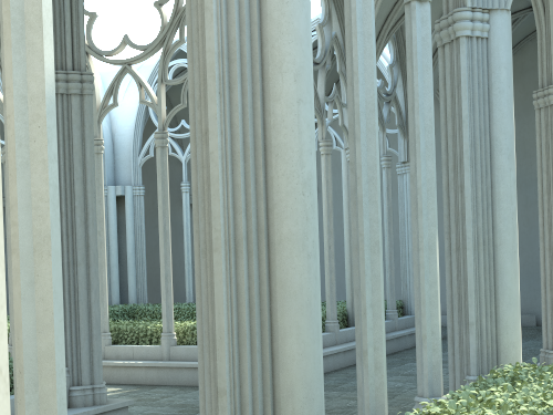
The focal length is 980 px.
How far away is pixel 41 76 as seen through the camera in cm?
338

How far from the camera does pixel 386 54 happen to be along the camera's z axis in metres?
23.5

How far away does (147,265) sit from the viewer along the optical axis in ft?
102

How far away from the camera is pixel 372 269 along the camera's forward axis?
6336 millimetres

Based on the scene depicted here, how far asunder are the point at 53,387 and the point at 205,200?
63.1 inches

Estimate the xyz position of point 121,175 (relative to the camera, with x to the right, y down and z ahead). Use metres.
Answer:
(-4.22, -0.86, 26.64)

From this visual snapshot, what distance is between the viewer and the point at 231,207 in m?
4.63

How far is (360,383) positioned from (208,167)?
2.31 m

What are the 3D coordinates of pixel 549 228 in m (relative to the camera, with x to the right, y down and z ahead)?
(3.63, 0.29, 13.15)

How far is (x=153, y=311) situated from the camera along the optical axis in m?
24.9

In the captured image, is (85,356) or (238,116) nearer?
(238,116)

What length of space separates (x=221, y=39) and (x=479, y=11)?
4.81 m

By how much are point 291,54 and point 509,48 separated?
4.75 m

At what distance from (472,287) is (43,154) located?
599cm

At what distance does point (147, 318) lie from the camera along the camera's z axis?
80.9 feet

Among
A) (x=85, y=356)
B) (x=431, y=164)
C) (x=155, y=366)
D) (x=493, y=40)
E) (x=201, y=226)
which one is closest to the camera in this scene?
(x=201, y=226)

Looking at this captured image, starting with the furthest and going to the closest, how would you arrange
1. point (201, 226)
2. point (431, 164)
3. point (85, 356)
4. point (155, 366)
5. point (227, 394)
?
point (155, 366) → point (85, 356) → point (431, 164) → point (201, 226) → point (227, 394)

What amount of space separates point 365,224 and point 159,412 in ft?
22.9

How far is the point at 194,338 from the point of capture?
1597 centimetres

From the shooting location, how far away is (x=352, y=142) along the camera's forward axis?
644 cm

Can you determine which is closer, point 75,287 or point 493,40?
point 493,40

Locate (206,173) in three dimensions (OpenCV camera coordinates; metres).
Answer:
(-0.34, -0.16, 4.72)

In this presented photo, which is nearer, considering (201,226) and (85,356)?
(201,226)
